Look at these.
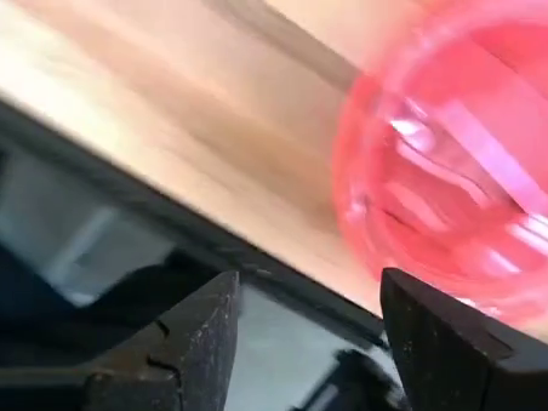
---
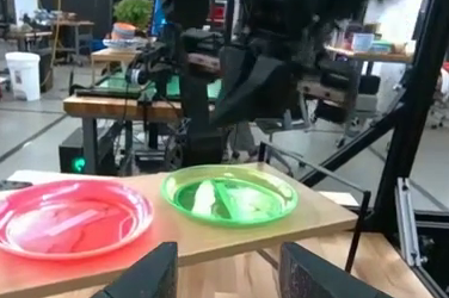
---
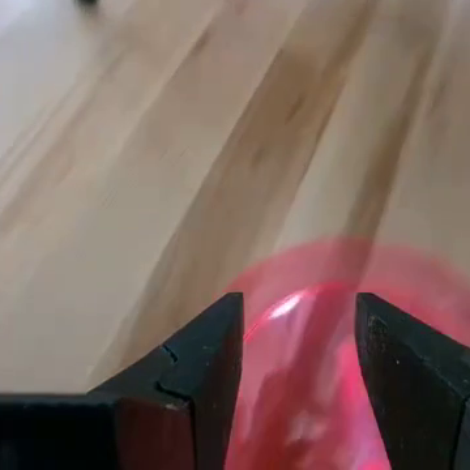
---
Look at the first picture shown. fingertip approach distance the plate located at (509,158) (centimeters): 8
